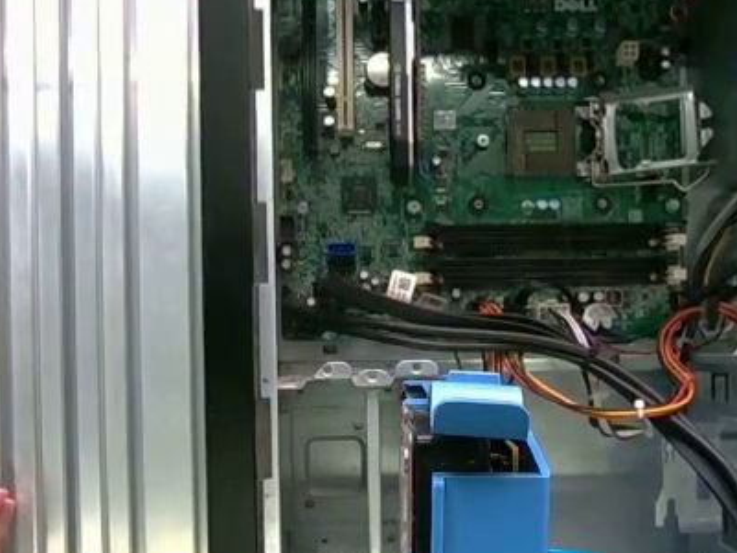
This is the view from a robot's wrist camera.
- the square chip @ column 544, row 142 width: 4.1 centimeters.
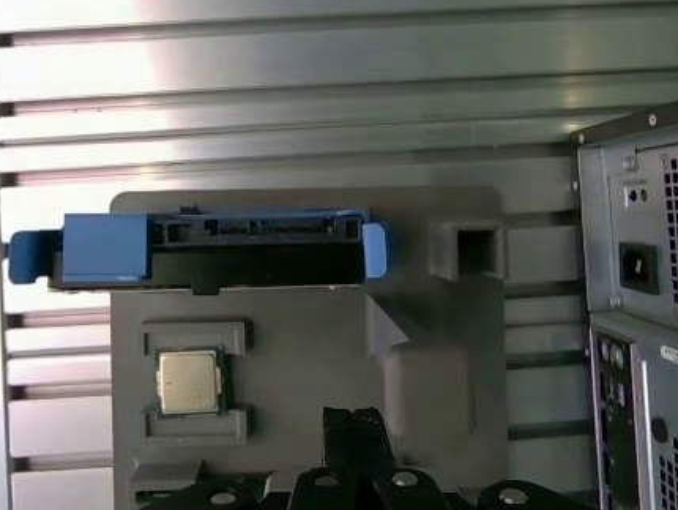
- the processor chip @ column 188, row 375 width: 3.4 centimeters.
